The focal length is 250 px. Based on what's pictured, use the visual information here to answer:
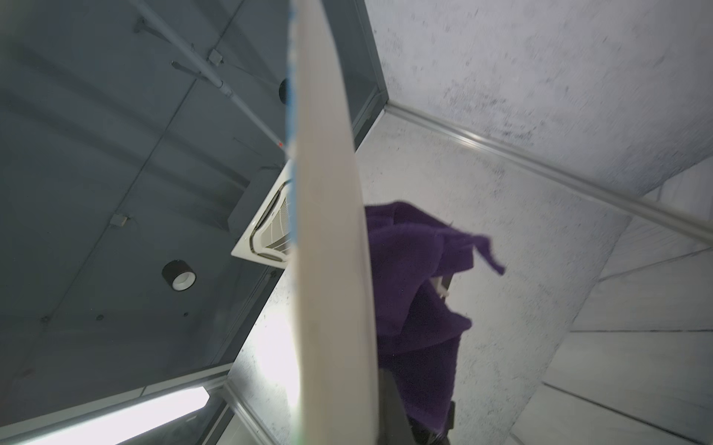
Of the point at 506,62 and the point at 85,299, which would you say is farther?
the point at 85,299

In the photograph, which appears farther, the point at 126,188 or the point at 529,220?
the point at 126,188

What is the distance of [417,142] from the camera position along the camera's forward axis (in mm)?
725

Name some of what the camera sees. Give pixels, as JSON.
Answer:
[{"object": "plate", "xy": [327, 230]}, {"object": "cloth", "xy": [416, 288]}]

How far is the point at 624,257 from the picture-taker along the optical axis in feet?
1.781

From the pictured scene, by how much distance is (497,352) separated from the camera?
1.905 ft

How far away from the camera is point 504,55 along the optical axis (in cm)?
45.3

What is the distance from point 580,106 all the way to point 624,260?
0.335m

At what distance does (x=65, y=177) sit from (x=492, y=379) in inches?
87.70

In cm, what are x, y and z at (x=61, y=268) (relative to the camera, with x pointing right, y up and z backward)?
(-186.4, -18.8, -158.7)

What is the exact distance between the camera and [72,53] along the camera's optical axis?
1.254m

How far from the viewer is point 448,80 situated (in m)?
0.573

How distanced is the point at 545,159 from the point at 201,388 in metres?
1.032

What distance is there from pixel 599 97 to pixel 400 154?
0.419 m

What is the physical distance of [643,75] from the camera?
0.363 metres

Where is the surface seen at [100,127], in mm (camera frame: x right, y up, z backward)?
(-1460, 587, -1442)

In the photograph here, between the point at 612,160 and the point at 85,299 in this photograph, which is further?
the point at 85,299

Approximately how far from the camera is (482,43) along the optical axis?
458mm
